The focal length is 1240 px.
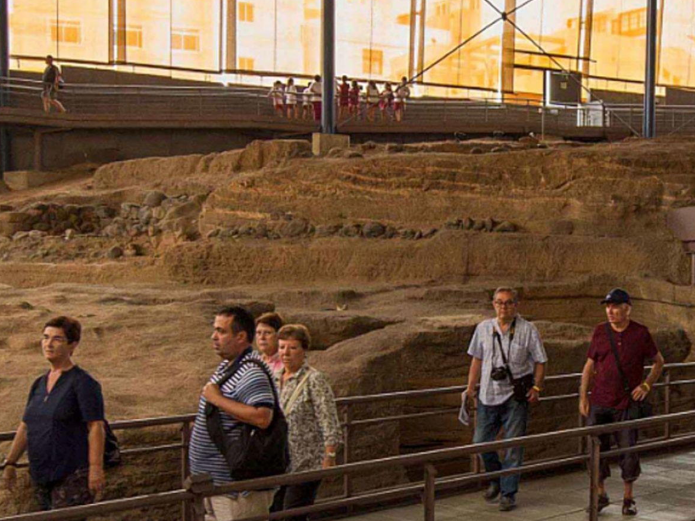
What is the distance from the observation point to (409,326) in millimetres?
11163

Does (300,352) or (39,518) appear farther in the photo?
(300,352)

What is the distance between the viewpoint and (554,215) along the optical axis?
57.6 ft

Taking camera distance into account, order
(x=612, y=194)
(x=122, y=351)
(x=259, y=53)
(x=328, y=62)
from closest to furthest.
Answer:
1. (x=122, y=351)
2. (x=612, y=194)
3. (x=328, y=62)
4. (x=259, y=53)

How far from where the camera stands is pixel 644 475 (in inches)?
346

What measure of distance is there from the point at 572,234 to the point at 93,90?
669 inches

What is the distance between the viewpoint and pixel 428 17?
38926 millimetres

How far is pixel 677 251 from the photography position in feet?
52.2

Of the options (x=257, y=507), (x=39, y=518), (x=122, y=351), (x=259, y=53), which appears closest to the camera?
(x=39, y=518)

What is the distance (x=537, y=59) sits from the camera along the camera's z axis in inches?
1575

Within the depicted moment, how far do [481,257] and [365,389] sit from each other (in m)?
6.93

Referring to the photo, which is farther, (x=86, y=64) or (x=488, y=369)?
(x=86, y=64)

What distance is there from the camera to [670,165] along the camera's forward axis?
59.2 ft

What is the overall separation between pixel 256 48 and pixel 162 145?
697cm

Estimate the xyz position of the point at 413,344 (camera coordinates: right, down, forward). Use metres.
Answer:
(0.56, 0.71, 10.57)

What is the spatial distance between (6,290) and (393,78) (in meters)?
24.7

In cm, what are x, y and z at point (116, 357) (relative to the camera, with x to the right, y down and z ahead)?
(-199, 84, 1085)

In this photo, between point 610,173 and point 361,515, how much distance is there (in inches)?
450

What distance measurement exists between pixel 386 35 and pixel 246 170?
54.1ft

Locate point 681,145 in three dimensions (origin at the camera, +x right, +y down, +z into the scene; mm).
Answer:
(5587, -1927, 20620)

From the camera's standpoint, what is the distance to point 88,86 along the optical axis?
30.7 metres

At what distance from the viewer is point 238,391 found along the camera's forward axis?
5307mm

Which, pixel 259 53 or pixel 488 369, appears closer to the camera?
pixel 488 369
